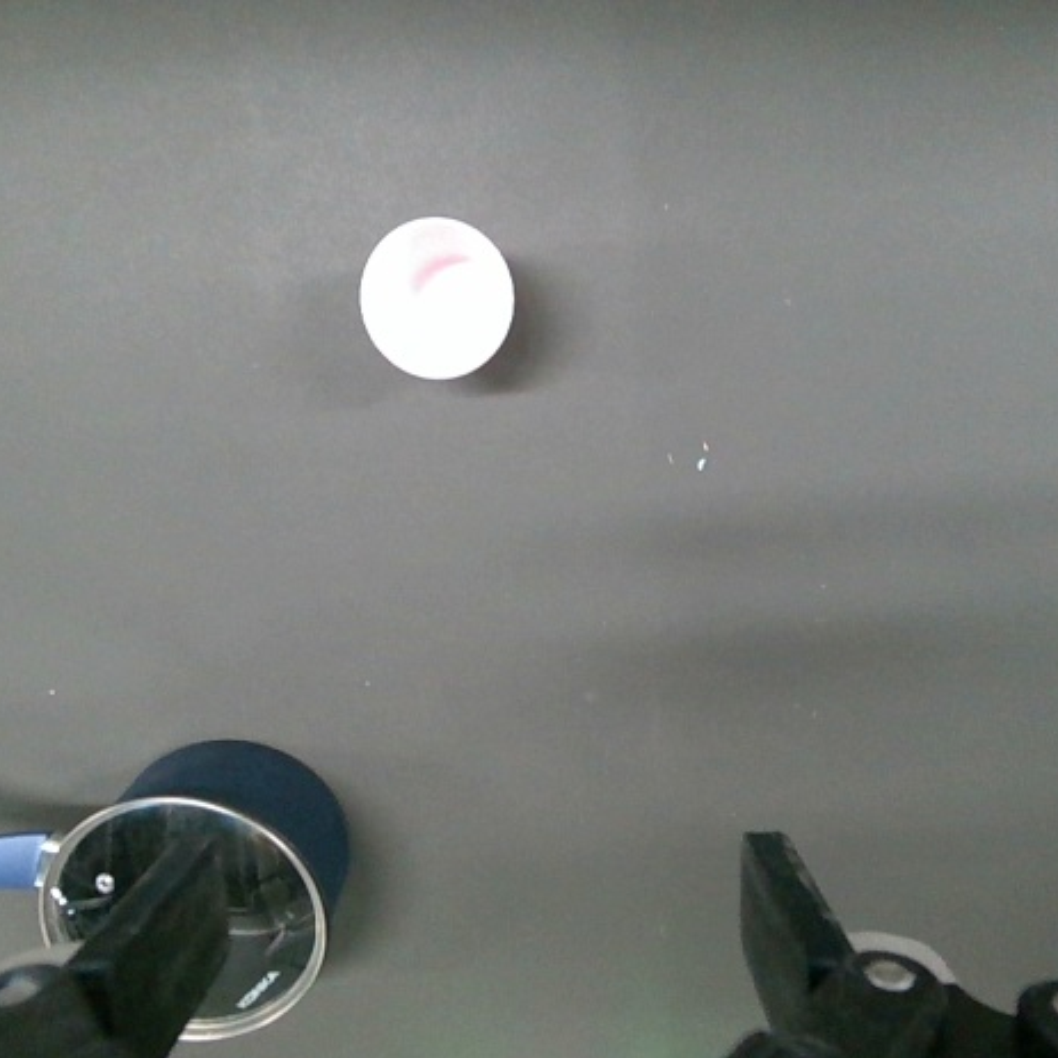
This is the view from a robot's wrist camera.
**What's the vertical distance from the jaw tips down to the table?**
about 38.9 cm

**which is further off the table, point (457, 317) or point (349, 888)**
point (457, 317)

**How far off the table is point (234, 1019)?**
about 9.0 cm

